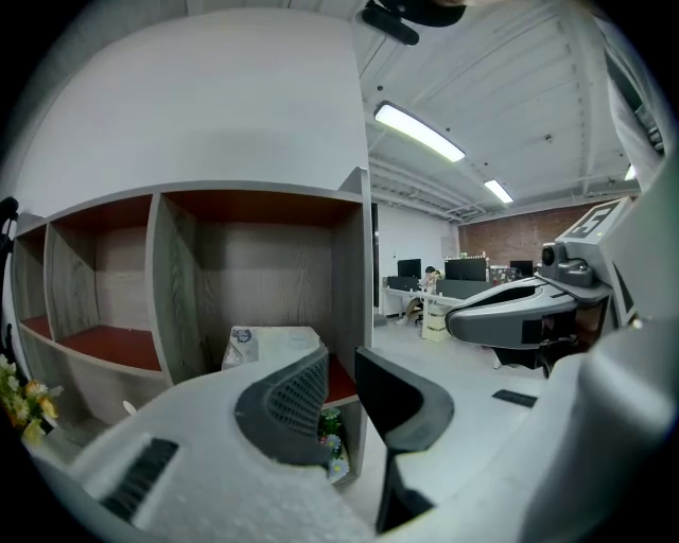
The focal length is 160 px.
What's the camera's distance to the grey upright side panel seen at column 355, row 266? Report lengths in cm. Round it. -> about 22cm
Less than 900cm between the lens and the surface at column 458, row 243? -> yes
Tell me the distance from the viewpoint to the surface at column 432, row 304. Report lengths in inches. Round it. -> about 87in
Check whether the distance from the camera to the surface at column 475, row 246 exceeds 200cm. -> yes
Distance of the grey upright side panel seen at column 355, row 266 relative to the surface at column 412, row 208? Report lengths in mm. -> about 3988mm
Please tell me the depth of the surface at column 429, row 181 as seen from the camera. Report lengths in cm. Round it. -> about 243cm
